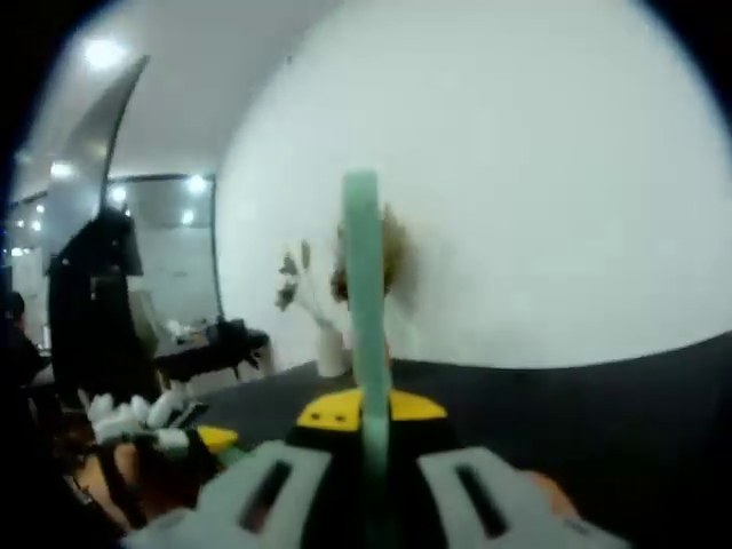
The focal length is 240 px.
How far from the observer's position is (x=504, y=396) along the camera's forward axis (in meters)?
0.313

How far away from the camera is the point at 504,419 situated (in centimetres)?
25.6

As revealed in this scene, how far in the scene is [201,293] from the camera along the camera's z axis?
1796 millimetres

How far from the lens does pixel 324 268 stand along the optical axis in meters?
0.781

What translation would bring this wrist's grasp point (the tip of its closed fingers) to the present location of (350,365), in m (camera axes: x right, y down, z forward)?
(-0.075, 0.170, 0.446)

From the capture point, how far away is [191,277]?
1.750 m

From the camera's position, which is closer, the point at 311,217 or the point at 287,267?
the point at 287,267

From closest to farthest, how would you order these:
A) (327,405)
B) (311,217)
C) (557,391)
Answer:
(327,405), (557,391), (311,217)

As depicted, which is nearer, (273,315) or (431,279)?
(431,279)

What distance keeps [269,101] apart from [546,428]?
171.7 centimetres

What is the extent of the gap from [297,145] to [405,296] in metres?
0.746

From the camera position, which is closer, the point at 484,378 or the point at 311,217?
the point at 484,378

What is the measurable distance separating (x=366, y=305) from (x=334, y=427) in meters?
0.049

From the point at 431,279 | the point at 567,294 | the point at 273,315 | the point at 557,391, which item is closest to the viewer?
the point at 557,391

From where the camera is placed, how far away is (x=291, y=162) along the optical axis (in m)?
0.880

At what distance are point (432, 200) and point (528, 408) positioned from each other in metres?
0.443

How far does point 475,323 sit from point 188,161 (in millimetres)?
2570

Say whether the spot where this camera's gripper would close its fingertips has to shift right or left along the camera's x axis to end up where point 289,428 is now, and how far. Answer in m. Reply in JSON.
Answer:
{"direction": "left", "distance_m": 0.152}

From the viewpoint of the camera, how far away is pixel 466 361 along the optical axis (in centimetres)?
48.1

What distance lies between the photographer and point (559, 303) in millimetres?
342

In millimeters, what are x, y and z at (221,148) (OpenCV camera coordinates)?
(-1416, -1173, 1635)

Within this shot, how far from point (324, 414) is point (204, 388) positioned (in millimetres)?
2291

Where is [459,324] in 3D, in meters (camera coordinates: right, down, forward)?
(0.179, 0.104, 0.488)

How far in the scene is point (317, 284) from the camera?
0.817 metres

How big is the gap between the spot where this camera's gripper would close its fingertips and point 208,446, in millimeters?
219

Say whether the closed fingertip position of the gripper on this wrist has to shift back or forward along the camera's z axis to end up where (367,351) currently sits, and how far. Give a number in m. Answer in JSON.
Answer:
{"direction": "back", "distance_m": 0.048}

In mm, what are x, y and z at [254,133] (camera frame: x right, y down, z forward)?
(-764, -899, 1176)
